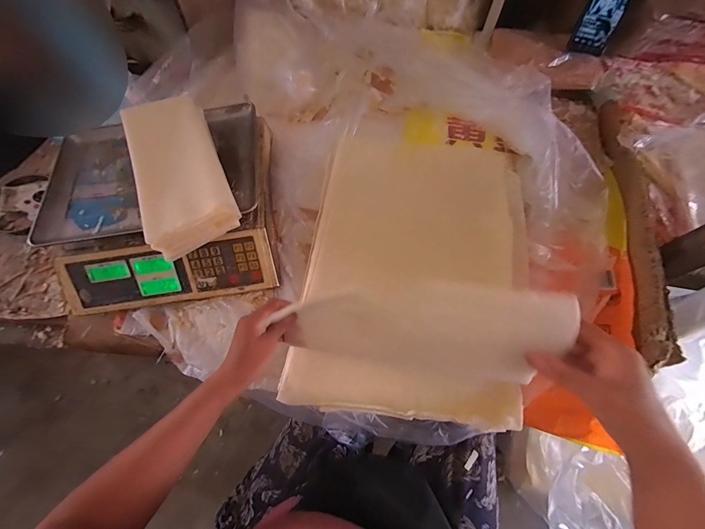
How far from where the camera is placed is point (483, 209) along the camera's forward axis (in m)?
0.61

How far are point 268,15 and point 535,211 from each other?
2.021ft

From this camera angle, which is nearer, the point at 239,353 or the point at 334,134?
the point at 239,353

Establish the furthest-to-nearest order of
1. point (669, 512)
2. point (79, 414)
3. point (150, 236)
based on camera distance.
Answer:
point (79, 414)
point (150, 236)
point (669, 512)

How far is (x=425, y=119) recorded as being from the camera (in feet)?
1.99

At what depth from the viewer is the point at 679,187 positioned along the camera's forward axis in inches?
19.21

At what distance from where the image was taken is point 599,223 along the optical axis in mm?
497

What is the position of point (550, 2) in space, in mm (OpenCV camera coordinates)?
(511, -676, 771)

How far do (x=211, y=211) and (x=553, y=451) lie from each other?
0.78 meters

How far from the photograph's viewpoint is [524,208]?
20.98 inches

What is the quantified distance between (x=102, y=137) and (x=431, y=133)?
60.8cm

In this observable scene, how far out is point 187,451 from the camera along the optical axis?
0.34 metres

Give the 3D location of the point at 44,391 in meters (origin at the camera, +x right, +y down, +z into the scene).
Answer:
(-0.955, 0.394, 0.925)

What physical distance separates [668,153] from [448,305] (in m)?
0.55

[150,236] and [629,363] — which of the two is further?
[150,236]

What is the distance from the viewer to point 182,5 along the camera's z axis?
0.62 m

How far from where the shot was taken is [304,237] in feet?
1.72

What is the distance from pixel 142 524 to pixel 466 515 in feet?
1.30

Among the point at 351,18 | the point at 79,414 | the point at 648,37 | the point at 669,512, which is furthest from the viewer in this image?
the point at 79,414

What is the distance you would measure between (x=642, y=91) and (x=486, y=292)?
0.68 meters

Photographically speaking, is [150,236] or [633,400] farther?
[150,236]

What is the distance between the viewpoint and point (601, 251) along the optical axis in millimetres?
492

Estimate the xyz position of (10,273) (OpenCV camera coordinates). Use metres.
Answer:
(-0.640, 0.016, 0.559)
